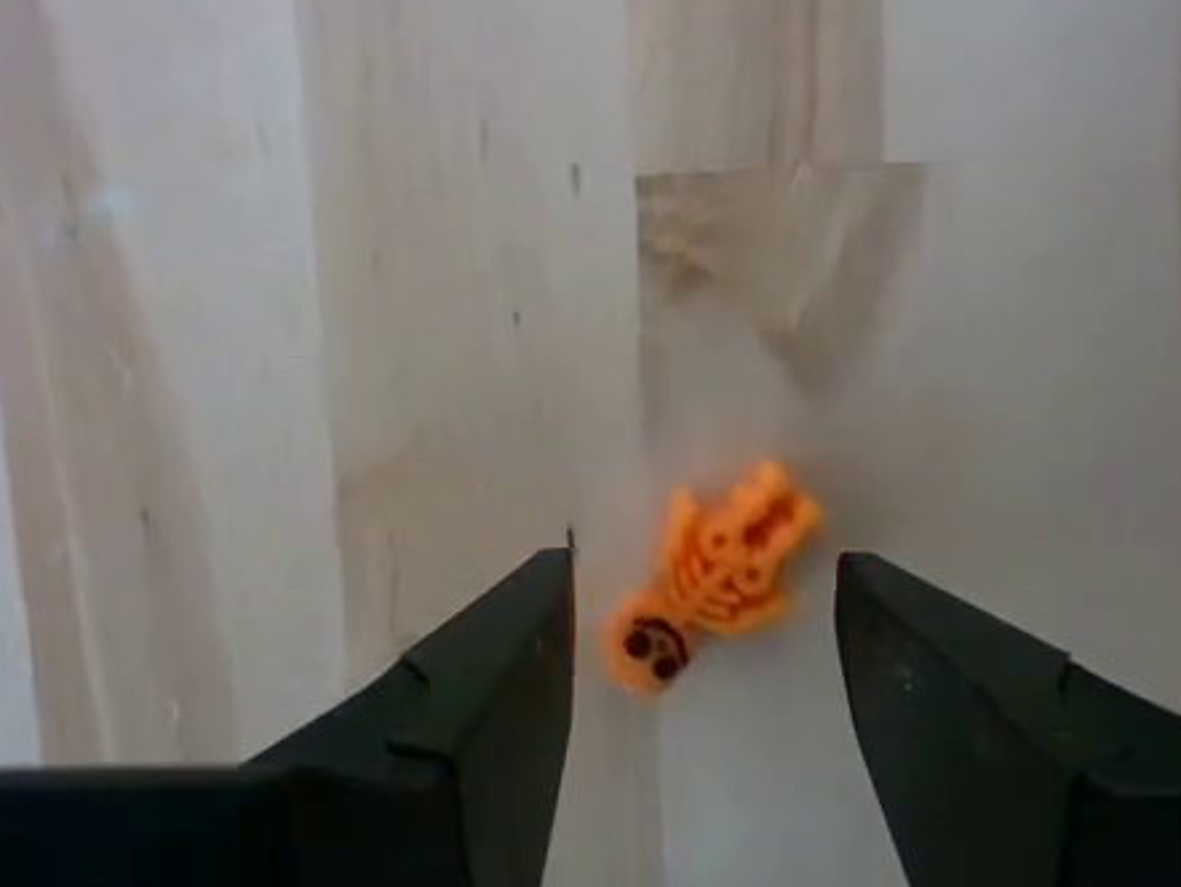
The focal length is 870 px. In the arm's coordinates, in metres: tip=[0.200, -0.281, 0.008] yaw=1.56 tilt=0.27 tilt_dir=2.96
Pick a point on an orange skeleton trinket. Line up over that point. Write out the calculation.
Orange skeleton trinket: pixel (712, 575)
Going straight down, the gripper lands at: (707, 583)
Gap right in the image ≈ 0.000 m
Gap up in the image ≈ 0.001 m
Image right, in the arm's axes = (cos(yaw), sin(yaw)) = (cos(1.56), sin(1.56)) = (0.011, 1.000)
Image up, in the arm's axes = (-sin(yaw), cos(yaw)) = (-1.000, 0.011)
Move = gap right * image right + gap up * image up = 0.000 * (0.011, 1.000) + 0.001 * (-1.000, 0.011) = (-0.001, 0.000) m
Target = tip + move = (0.200, -0.281) + (-0.001, 0.000) = (0.199, -0.281) m
Distance to move = sqrt((-0.001)^2 + 0.000^2) = 0.001 m
Already lined up (within 0.02 m)? 0.001 < 0.02, so yes
